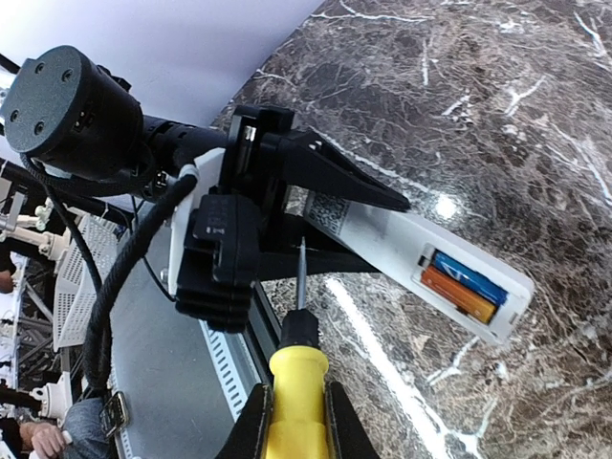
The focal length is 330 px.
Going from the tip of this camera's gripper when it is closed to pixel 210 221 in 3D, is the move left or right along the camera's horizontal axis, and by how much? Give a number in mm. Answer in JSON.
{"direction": "left", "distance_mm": 29}

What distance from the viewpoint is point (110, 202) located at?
2.354 ft

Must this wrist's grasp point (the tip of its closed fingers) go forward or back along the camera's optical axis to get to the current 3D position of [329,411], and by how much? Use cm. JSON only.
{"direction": "back", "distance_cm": 2.1}

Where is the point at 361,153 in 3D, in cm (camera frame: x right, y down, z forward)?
(7.7, -9.2, 37.9)

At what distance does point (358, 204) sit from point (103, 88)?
0.149 metres

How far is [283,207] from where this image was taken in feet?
0.727

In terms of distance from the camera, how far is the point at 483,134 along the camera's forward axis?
287 mm

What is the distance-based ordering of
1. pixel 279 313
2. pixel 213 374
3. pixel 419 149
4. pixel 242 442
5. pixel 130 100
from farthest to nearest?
pixel 213 374, pixel 279 313, pixel 419 149, pixel 130 100, pixel 242 442

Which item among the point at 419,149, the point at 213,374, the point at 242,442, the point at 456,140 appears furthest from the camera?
the point at 213,374

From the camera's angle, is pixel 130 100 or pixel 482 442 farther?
pixel 482 442

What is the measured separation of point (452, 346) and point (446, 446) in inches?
3.53

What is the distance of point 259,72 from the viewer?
0.604 metres

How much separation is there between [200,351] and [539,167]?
0.477 m

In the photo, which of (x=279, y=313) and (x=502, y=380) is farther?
(x=279, y=313)

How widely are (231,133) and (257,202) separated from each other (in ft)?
0.124

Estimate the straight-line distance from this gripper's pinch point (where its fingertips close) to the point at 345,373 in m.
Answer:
0.233

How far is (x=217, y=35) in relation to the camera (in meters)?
0.564

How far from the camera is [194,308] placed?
9.7 centimetres

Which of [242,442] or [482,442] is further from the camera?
[482,442]

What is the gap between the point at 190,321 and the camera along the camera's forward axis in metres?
0.478

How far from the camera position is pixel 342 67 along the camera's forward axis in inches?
17.80

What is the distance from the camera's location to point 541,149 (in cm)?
24.3

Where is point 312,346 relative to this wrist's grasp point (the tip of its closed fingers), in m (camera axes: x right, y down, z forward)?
(0.004, -0.016, 0.005)

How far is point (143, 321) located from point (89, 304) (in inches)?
7.98

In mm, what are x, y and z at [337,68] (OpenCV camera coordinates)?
(61, -248, 459)

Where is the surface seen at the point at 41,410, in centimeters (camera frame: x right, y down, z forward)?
(-73.7, 51.9, 64.5)

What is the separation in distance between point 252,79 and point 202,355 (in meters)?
0.514
